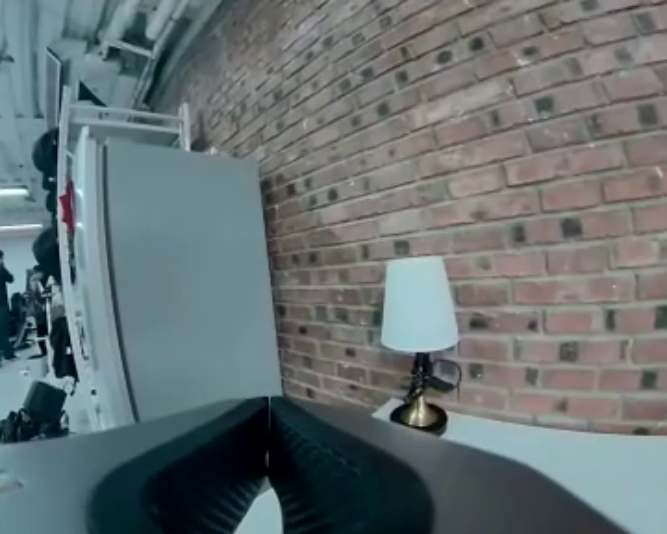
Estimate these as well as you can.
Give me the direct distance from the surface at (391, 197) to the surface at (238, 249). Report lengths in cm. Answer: 45.6 centimeters or so.
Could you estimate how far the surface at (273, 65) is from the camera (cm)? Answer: 86.0 centimeters.
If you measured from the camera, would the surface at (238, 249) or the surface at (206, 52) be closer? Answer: The surface at (238, 249) is the nearer one.
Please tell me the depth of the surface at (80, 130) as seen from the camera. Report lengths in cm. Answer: About 81.8 centimeters.
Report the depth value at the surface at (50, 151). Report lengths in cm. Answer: 69.8 centimeters or so.
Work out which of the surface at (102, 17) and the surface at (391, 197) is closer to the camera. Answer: That would be the surface at (391, 197).
